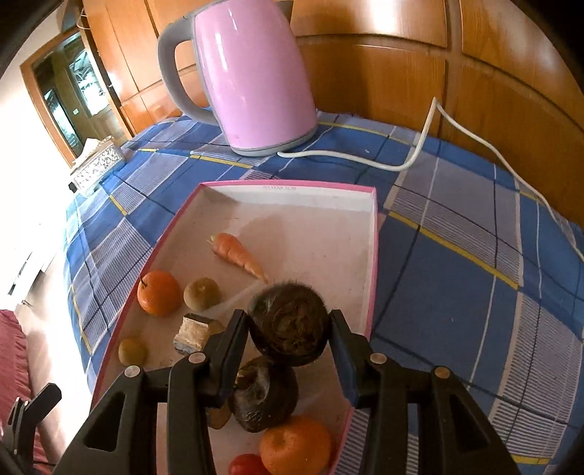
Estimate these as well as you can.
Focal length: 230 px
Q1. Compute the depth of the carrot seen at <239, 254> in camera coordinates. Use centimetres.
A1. Depth: 17.9 centimetres.

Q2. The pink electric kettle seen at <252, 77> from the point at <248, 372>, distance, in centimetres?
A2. Estimated: 28.9 centimetres.

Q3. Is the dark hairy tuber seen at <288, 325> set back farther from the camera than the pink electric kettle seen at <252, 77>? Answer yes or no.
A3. No

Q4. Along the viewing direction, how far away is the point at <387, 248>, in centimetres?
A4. It's 17.7 centimetres away.

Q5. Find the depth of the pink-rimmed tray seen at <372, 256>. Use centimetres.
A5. It's 14.3 centimetres away.

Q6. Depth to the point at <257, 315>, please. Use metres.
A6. Somewhere near 0.104 metres.

